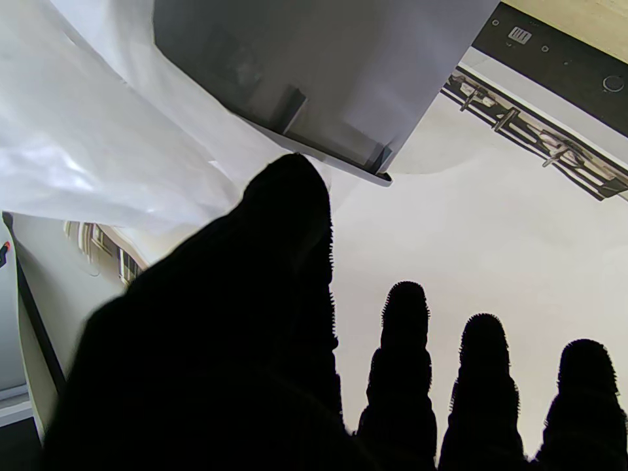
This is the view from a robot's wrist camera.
- depth check: the surface at (518,195) vs the surface at (364,132), which is farther
= surface at (518,195)
- depth check: the surface at (603,217) vs the surface at (520,68), which is farther
= surface at (520,68)
- i need the depth for the surface at (543,235)
[cm] Number only.
= 41.1
- Depth estimate for the surface at (503,159), please. [cm] Number only.
= 44.6
